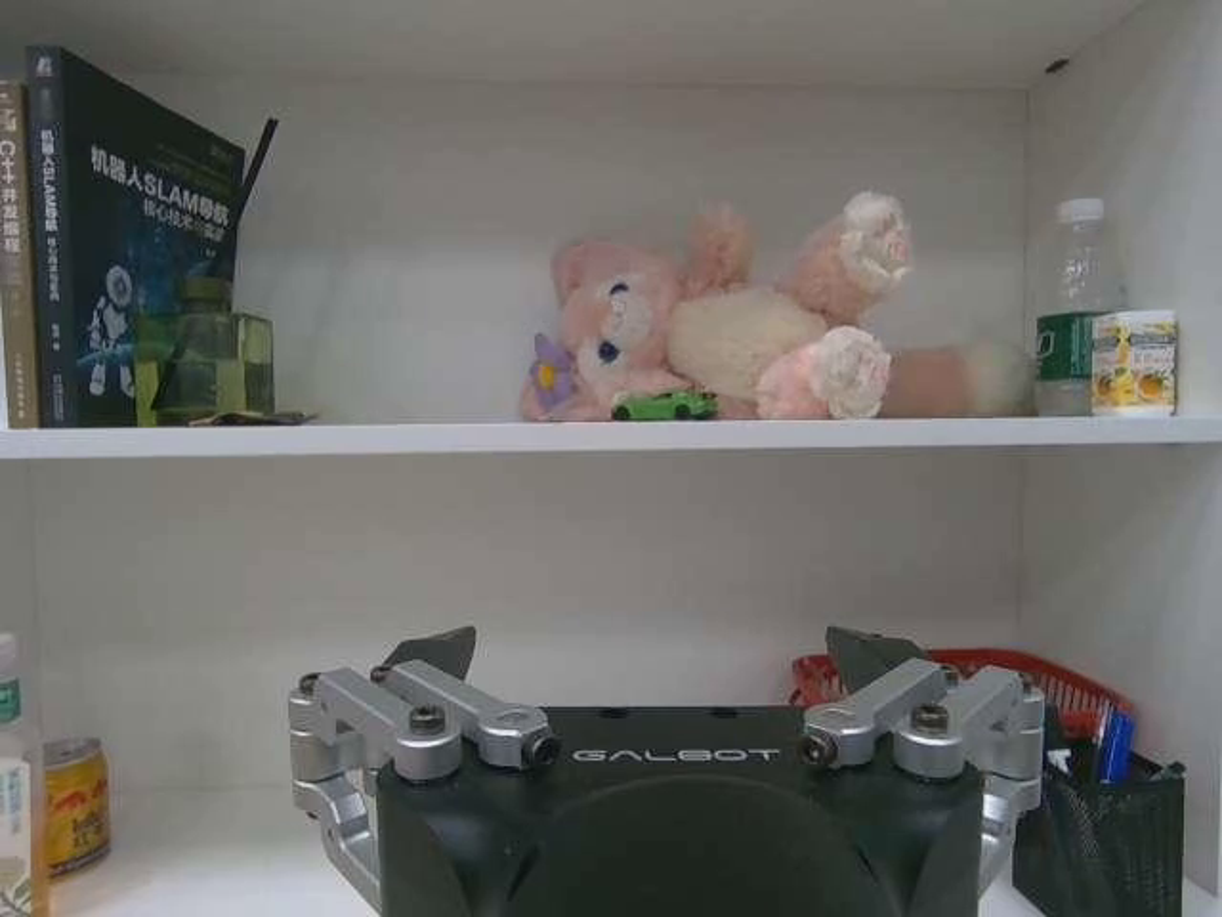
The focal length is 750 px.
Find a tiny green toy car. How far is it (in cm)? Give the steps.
Location: (665, 404)
Edges: (615, 408), (716, 403)
Apparent span = sqrt((716 - 615)**2 + (408 - 403)**2) = 101 px
Actual span ~ 7.7 cm
Distance from the camera = focal length * actual span / apparent span = 750 * 7.7 / 101 = 57.2 cm
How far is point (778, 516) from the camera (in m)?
0.741
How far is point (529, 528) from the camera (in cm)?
72.5
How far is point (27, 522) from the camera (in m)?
0.687
